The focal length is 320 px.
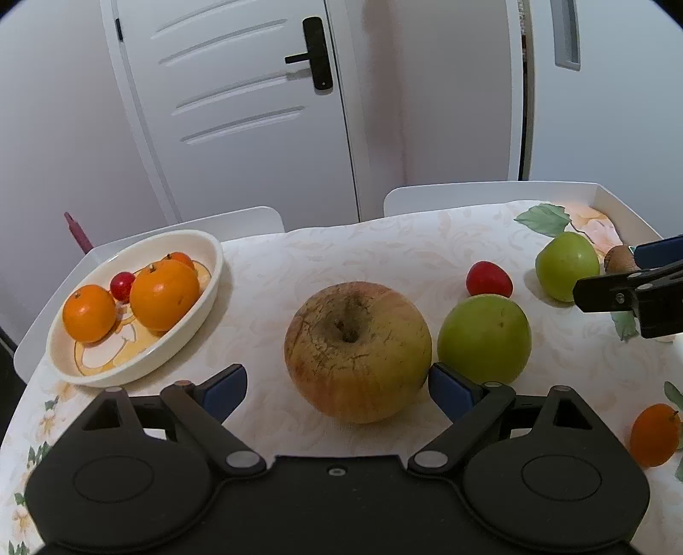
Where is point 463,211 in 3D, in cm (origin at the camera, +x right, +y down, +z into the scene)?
(12.9, -8.6, 30.0)

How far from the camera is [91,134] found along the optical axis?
2.348 feet

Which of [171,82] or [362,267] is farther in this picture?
[171,82]

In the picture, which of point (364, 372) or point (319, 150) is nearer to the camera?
point (364, 372)

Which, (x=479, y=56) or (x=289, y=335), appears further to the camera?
(x=479, y=56)

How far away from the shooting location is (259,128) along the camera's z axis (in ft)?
3.29

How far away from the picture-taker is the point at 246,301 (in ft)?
0.83

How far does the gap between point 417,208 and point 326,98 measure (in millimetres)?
873

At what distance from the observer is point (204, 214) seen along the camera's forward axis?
1.22 m

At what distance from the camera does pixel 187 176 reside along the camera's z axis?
43.52 inches

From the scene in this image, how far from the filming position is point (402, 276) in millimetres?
251

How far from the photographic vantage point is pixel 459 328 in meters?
0.15

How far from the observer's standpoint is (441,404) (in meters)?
0.12

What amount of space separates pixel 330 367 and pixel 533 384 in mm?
125

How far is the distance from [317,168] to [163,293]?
102.5 cm

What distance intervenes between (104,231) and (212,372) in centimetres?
96.2

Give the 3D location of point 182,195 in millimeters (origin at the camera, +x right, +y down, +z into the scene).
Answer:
(-641, -413, 1157)

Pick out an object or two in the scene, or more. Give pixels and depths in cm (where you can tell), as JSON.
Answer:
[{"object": "big apple", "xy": [357, 350], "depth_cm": 13.2}, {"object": "small orange", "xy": [655, 435]}, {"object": "green apple", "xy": [484, 339], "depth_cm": 13.9}, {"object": "table", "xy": [384, 238], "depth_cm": 29.3}, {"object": "red fruit", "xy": [489, 280], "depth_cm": 20.3}, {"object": "bowl", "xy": [205, 294], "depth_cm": 21.5}]
